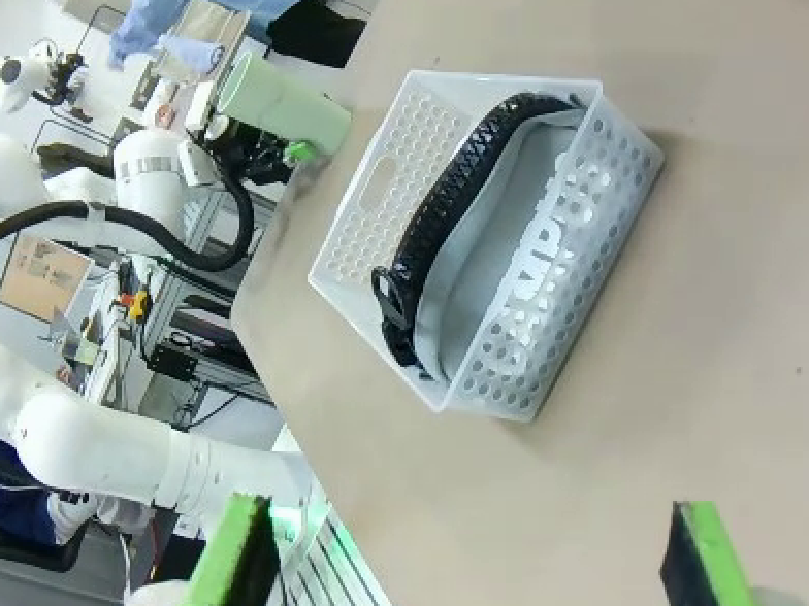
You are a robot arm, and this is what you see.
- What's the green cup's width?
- My estimate is 3.0 inches.
